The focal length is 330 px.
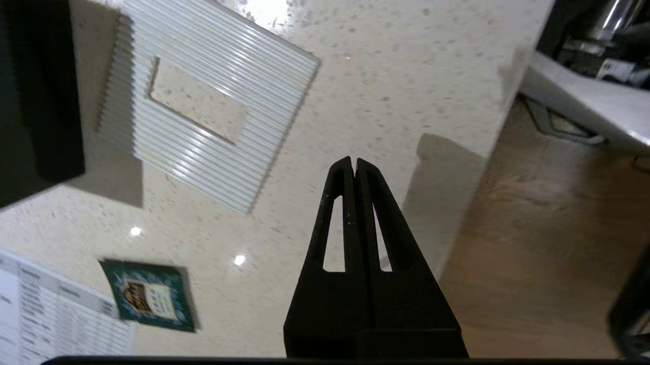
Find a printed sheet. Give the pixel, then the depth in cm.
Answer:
(45, 315), 34.1 cm

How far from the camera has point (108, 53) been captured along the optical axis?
0.224m

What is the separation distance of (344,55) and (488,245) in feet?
3.414

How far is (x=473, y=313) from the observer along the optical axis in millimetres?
1178

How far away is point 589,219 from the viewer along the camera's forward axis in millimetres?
980

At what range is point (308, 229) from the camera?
24.9 cm

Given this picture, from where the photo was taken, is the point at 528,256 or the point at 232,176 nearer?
the point at 232,176

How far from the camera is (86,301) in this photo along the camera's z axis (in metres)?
0.322

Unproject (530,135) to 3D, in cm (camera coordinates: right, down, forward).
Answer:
(56.3, -14.5, 90.6)

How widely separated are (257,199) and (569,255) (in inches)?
45.61

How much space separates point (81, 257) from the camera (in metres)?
0.303

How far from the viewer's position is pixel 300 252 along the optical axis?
0.846ft

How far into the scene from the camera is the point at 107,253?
0.970 feet

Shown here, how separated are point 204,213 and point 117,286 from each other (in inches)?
5.10

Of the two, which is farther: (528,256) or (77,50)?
(528,256)

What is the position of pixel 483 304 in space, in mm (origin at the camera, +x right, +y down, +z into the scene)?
(554, 412, 1159)

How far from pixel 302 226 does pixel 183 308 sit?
142 mm

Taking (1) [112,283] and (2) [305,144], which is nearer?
(2) [305,144]
